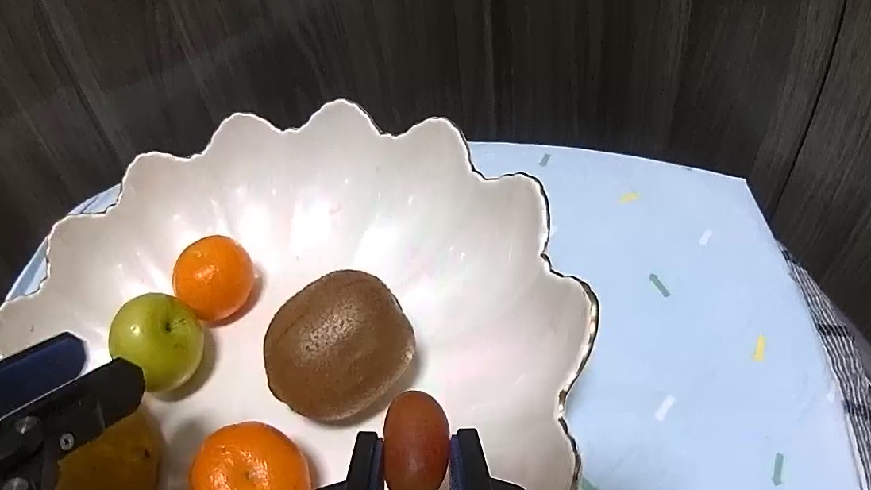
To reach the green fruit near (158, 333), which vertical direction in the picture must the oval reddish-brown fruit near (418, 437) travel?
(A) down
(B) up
B
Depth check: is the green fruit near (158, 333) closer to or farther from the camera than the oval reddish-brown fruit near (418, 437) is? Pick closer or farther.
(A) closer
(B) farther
B
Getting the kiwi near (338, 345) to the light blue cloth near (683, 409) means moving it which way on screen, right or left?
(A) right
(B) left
A
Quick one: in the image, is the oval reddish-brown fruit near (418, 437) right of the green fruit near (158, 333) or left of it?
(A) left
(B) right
B
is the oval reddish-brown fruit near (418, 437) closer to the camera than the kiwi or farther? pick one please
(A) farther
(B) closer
B
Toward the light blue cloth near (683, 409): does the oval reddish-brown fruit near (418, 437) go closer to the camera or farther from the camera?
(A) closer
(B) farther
B
